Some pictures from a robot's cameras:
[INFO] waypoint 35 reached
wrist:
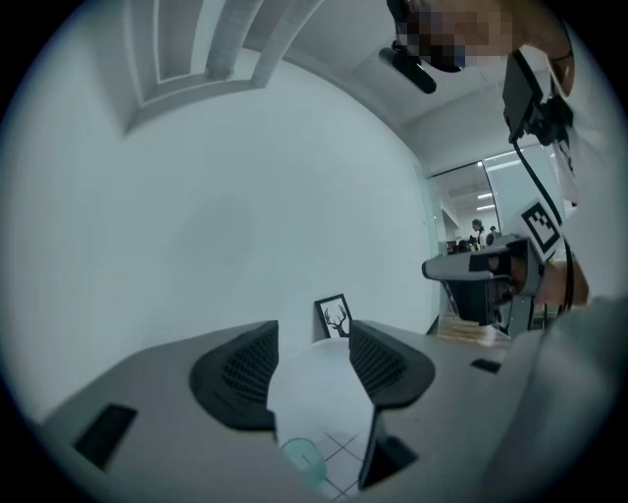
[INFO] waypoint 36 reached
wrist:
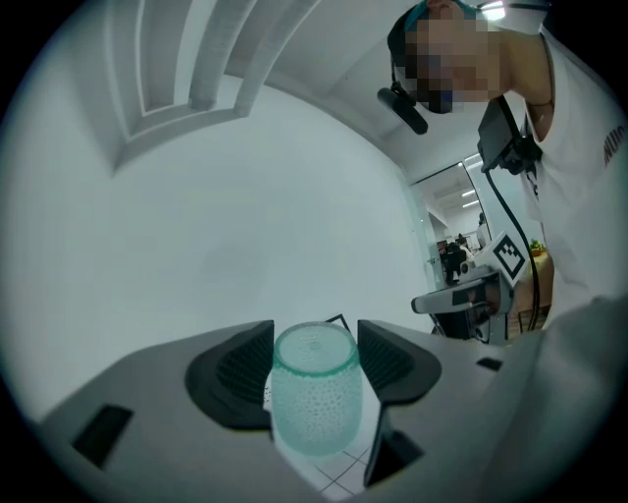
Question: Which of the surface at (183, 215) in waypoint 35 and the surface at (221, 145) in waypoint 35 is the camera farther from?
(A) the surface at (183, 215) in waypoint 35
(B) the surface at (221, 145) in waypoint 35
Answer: B

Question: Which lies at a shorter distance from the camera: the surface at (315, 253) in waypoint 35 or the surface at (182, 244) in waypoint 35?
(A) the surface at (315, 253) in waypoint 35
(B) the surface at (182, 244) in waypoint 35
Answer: B

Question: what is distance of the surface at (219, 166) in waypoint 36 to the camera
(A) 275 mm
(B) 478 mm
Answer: B

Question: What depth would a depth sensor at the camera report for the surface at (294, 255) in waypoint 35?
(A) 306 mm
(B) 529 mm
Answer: B

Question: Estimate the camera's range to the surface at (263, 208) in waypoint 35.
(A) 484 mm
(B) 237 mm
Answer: A

